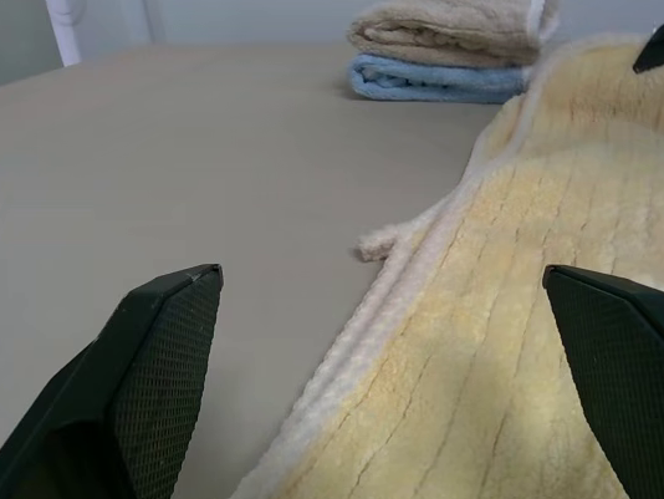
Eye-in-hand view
**Question:** Is the surface at column 126, row 203 at a shallower depth than the surface at column 519, row 357?
**Answer:** No.

**Question:** Which sits in front relative to the camera, the surface at column 164, row 498 or the surface at column 261, row 207?
**Answer:** The surface at column 164, row 498.

**Question:** whats closer to the camera the surface at column 461, row 392 or the surface at column 59, row 138
**Answer:** The surface at column 461, row 392.

**Question:** How far is the surface at column 514, row 426 from me, looking through this camera? Round it.
**Answer:** 13 cm.

**Question:** Measure the surface at column 514, row 426 to the surface at column 126, row 203, straight line. Round it.
**Answer:** 23 cm.

